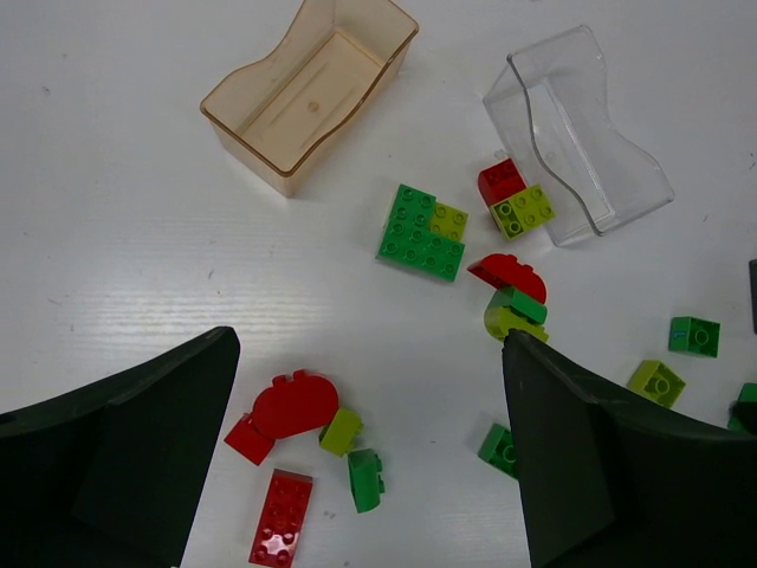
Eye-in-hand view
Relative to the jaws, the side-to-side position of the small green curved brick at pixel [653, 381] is 243 mm right.
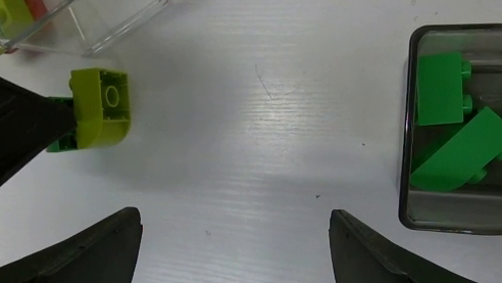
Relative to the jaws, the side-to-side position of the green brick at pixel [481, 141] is 109 mm right.
